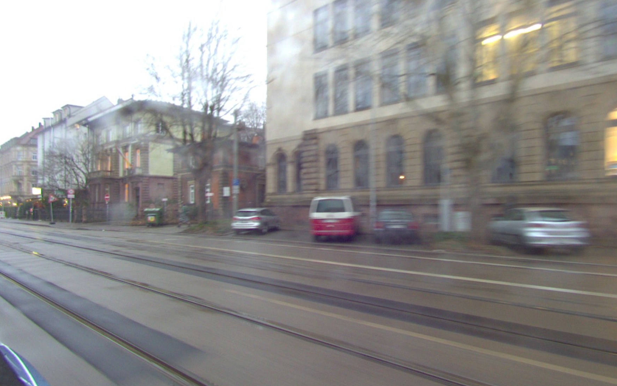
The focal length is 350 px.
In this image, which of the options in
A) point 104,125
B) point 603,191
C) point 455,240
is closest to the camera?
point 455,240

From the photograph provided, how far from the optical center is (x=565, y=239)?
10.3 meters

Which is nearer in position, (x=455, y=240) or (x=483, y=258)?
(x=483, y=258)

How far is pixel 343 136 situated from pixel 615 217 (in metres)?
13.7

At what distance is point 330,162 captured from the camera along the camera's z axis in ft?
85.7

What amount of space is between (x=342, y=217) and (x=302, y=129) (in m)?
12.2

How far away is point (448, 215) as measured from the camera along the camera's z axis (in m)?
15.6

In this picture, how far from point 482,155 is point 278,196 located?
55.9ft

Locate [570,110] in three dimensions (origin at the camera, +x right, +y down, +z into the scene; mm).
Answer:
(11201, -3415, 15134)

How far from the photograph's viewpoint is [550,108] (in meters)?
15.6

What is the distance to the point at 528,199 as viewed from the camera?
15736 millimetres

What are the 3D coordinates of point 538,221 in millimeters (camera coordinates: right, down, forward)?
(6949, 847, 10628)

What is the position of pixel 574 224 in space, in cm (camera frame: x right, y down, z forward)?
(792, 92, 1050)

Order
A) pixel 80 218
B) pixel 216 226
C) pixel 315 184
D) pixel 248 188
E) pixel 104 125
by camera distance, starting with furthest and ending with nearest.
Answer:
pixel 104 125 > pixel 80 218 > pixel 248 188 > pixel 315 184 > pixel 216 226

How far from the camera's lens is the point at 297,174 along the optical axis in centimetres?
2641

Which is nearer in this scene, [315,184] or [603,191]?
[603,191]

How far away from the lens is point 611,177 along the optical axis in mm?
14235

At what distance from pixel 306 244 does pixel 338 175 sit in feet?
36.7

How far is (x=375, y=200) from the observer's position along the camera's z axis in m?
20.6

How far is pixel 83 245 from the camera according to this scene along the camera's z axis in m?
14.3

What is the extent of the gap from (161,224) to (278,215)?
382 inches

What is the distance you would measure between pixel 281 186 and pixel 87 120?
125 ft

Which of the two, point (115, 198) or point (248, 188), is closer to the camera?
point (248, 188)
